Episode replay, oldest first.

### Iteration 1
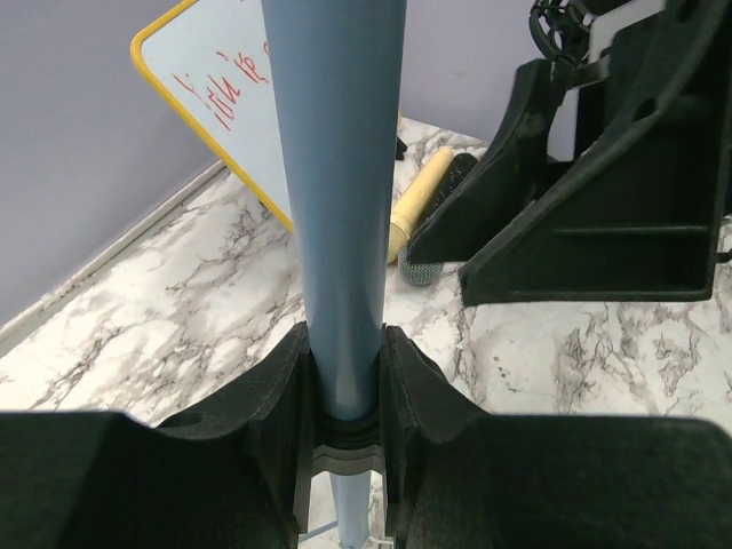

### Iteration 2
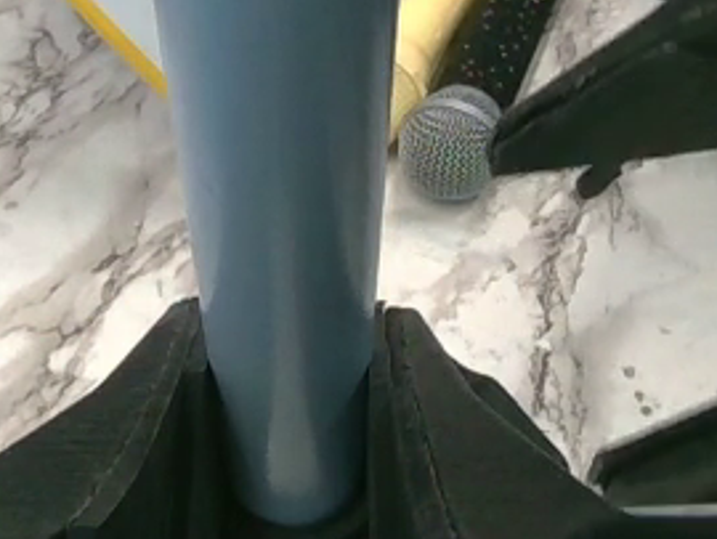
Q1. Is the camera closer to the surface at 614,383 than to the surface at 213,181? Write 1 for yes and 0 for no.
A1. 0

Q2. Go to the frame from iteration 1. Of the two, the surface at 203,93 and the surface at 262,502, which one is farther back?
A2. The surface at 203,93

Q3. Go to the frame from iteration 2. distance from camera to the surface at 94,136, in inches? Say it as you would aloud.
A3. Twenty-one inches

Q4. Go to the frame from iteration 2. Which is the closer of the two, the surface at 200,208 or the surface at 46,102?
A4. The surface at 200,208

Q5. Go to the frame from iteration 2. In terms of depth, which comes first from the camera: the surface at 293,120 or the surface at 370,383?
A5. The surface at 293,120

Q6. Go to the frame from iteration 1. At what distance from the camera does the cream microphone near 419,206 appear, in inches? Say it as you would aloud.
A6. Twenty-one inches

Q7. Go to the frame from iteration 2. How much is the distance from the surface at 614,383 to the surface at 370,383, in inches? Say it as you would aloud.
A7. Fourteen inches

